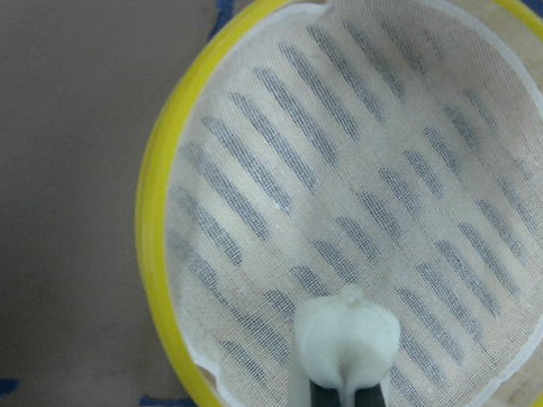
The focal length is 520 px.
The estimated depth of the surface at column 448, row 156 from the camera is 26.9 centimeters.
A straight line from the surface at column 448, row 156 to the surface at column 81, row 107 would be 18.0 centimeters long.
Judging by eye, the surface at column 250, row 75 is 23.6 centimeters from the camera.
The 3D distance between the surface at column 269, row 358 and the surface at column 250, row 75 comes to 13.2 centimeters.
From the viewpoint of this photo, the surface at column 81, row 107 is 23.5 centimeters away.
